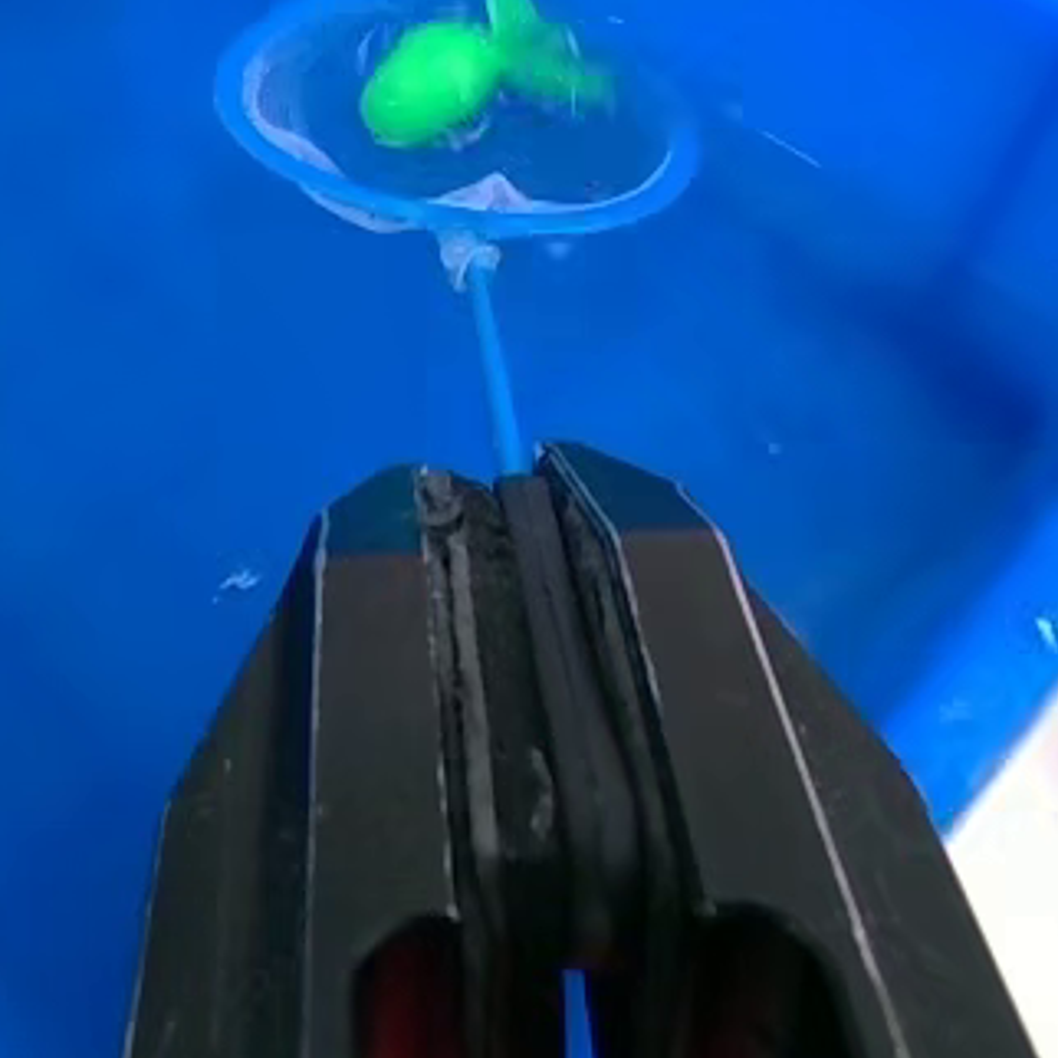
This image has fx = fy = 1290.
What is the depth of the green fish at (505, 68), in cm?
21.0
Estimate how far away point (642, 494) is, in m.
0.079
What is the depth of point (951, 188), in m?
0.178
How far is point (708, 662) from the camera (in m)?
0.065
